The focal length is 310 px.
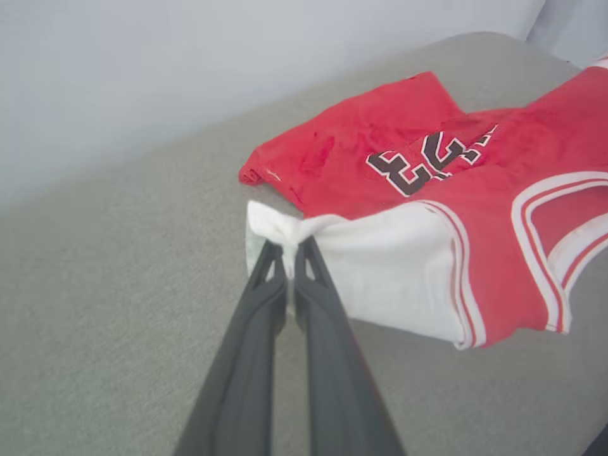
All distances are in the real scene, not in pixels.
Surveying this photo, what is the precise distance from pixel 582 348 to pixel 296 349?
0.270 m

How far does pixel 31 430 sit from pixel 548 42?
149.9 centimetres

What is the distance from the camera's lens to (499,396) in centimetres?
26.0

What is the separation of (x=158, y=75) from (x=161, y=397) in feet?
1.540

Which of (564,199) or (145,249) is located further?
(145,249)

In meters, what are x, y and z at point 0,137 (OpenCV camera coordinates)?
(-0.449, -0.133, 0.432)

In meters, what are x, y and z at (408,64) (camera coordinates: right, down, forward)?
(0.183, -0.287, 0.532)

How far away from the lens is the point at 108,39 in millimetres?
419

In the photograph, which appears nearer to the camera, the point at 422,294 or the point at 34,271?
the point at 422,294

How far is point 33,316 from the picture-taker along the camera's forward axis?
11.18 inches

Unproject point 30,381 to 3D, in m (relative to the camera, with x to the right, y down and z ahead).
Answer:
(-0.232, 0.131, 0.254)

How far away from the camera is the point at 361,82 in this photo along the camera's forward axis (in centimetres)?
49.8

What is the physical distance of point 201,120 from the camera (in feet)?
1.927

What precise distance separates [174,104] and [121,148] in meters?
0.125

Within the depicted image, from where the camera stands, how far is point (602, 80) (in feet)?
0.822

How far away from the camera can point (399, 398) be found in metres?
0.255

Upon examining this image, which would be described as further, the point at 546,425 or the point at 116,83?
the point at 116,83

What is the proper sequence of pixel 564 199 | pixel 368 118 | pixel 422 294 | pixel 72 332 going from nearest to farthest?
1. pixel 422 294
2. pixel 564 199
3. pixel 72 332
4. pixel 368 118

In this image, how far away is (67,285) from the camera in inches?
11.83

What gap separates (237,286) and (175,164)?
0.650 feet

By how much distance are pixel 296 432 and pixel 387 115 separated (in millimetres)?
374

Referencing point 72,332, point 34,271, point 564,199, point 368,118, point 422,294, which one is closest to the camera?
point 422,294

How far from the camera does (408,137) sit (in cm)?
40.5
